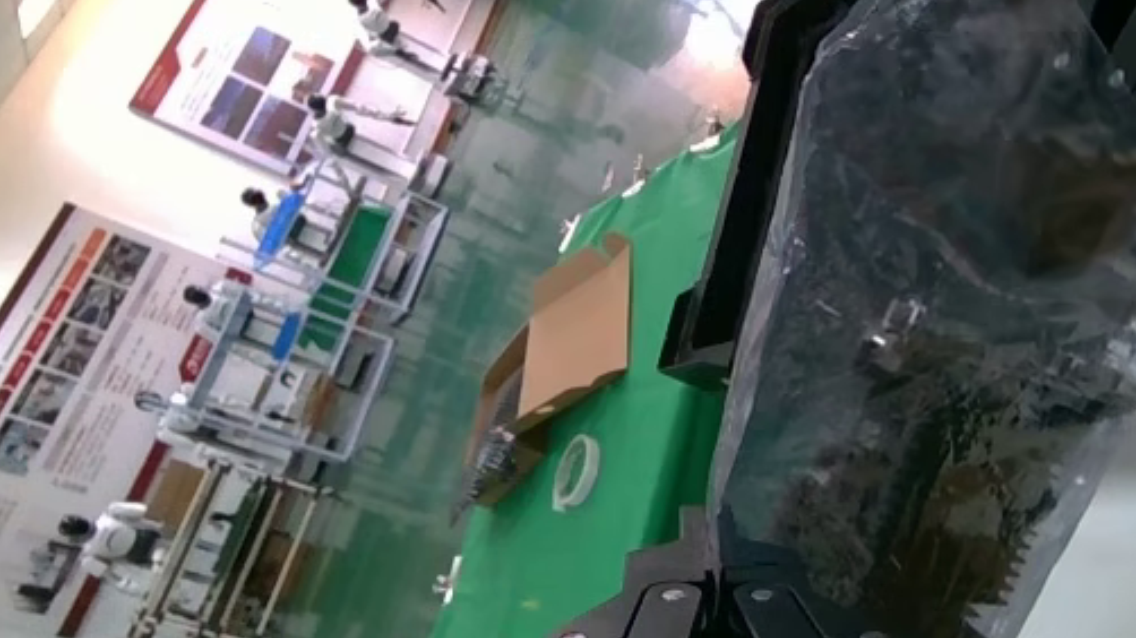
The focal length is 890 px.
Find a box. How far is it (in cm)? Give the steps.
Pixel: (571, 349)
Edges: (482, 504), (627, 241)
Size in pixels = sqrt((627 - 482)**2 + (504 - 241)**2) = 300 px
Real size ~ 44.1 cm
Distance from the camera = focal length * real size / size in pixels = 890 * 44.1 / 300 = 130.8 cm
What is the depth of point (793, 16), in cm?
70.7
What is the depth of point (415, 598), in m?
3.956
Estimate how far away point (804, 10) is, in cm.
70.0
